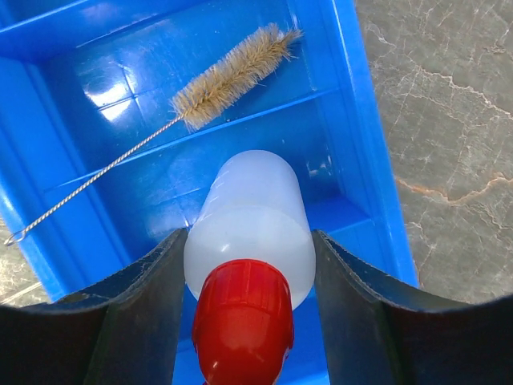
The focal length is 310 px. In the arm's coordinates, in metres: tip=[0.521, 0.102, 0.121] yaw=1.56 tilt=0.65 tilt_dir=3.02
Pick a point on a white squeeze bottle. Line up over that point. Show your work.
White squeeze bottle: pixel (250, 253)
Spot straight below the gripper: (251, 236)
Offset right in the image: about -0.003 m
Offset up in the image: about 0.007 m (measured in the arm's xy plane; from this camera angle, the point appears below the landing spot)
Image right, in the arm's axes = (cos(yaw), sin(yaw)) = (cos(1.56), sin(1.56)) = (0.011, 1.000)
Image up, in the arm's axes = (-sin(yaw), cos(yaw)) = (-1.000, 0.011)
Move = offset right * image right + offset up * image up = -0.003 * (0.011, 1.000) + 0.007 * (-1.000, 0.011) = (-0.007, -0.003) m
Target = tip + move = (0.521, 0.102) + (-0.007, -0.003) = (0.514, 0.099) m
Length of the move = sqrt((-0.007)^2 + (-0.003)^2) = 0.008 m
Lined up before the move (within 0.02 m)? 0.008 < 0.02, so yes
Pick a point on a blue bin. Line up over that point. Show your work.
Blue bin: pixel (93, 70)
Spot straight below the gripper: (251, 236)
Offset right in the image: about -0.103 m
Offset up in the image: about 0.090 m
Image right, in the arm's axes = (cos(yaw), sin(yaw)) = (cos(1.56), sin(1.56)) = (0.011, 1.000)
Image up, in the arm's axes = (-sin(yaw), cos(yaw)) = (-1.000, 0.011)
Move = offset right * image right + offset up * image up = -0.103 * (0.011, 1.000) + 0.090 * (-1.000, 0.011) = (-0.091, -0.102) m
Target = tip + move = (0.521, 0.102) + (-0.091, -0.102) = (0.430, 0.000) m
Length of the move = sqrt((-0.091)^2 + (-0.102)^2) = 0.137 m
Lined up before the move (within 0.02 m)? 0.137 >= 0.02, so no
